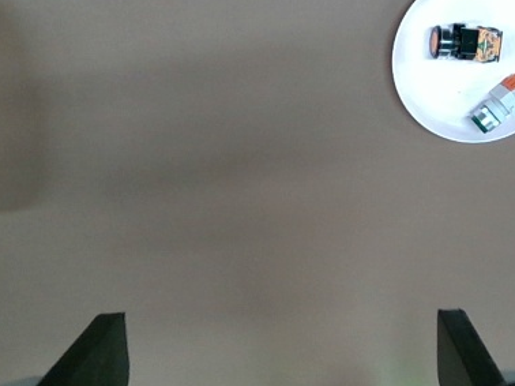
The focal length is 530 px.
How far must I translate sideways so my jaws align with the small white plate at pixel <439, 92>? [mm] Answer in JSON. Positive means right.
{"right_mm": 149}

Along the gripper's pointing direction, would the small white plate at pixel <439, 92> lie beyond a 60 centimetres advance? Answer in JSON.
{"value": false}

